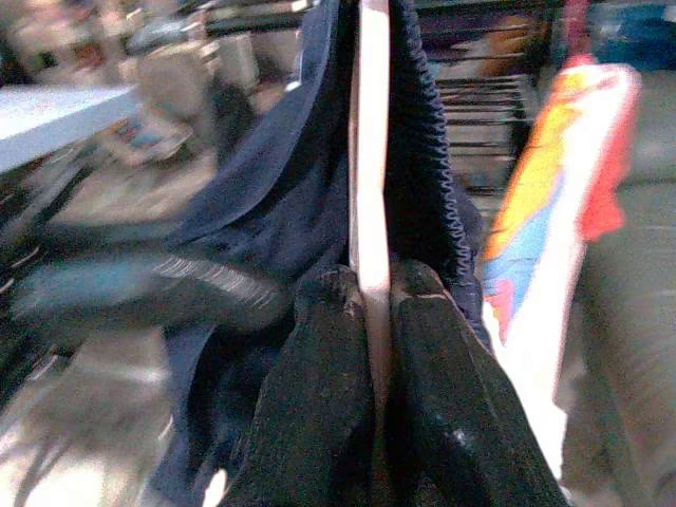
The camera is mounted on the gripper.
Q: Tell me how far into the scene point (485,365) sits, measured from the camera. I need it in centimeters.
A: 6 centimeters.
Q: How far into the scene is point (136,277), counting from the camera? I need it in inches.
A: 4 inches.
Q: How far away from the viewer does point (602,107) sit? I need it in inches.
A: 15 inches.
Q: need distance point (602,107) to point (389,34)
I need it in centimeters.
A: 37 centimeters.
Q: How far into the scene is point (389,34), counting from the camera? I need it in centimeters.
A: 9 centimeters.
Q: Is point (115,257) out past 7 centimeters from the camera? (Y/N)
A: Y.
